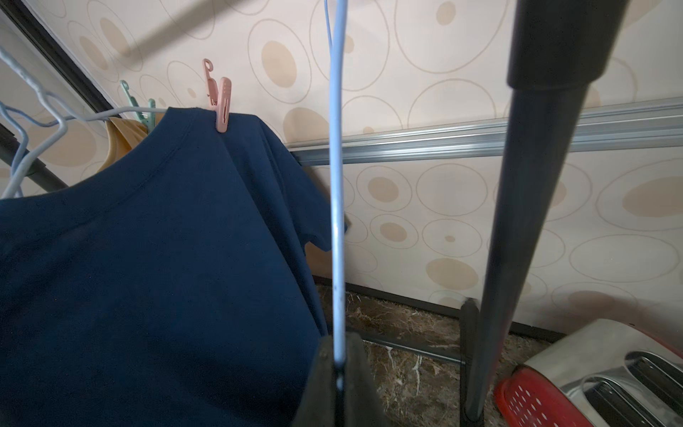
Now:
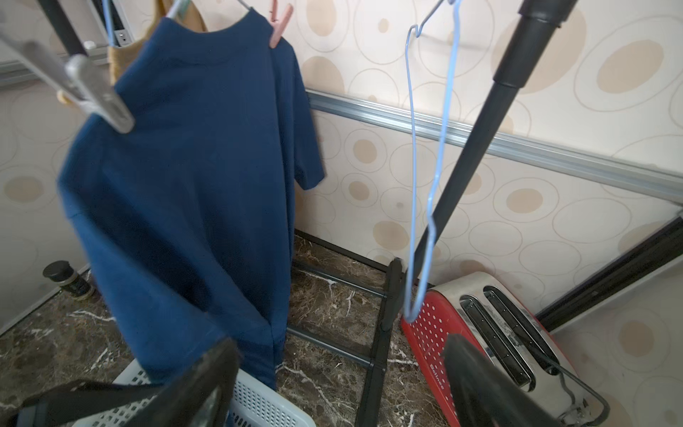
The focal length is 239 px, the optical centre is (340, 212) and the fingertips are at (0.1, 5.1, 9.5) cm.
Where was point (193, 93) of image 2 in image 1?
[91, 255]
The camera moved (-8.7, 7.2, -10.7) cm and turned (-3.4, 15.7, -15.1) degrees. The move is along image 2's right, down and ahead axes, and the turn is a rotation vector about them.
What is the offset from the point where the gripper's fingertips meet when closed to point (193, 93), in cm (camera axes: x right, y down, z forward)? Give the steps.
Same point in image 1: (91, 255)
Lens distortion: small
Corrected for the turn = (91, 255) rotated by (3.4, -15.7, 15.1) degrees = (-109, 149)
Shift in x = -109 − 193 = -302 px
Pixels from centre = -109 − 340 = -449 px
Depth = (focal length × move right − pixels from centre × move ahead) ÷ shift = (239 × (-8.7) − (-449) × (-10.7)) ÷ (-302) = (-2079.3 − 4804.3) ÷ (-302) = -6883.6 ÷ (-302) = 22.8 cm
Right of the camera ≈ -14.1 cm
Down from the camera ≈ -10.6 cm
From the fingertips = (right, down, depth) − fingertips = (-14.1, -10.6, 22.8) − (0.1, 5.1, 9.5) = (-14.2, -15.7, 13.3) cm
Is that point where the fingertips would close? no
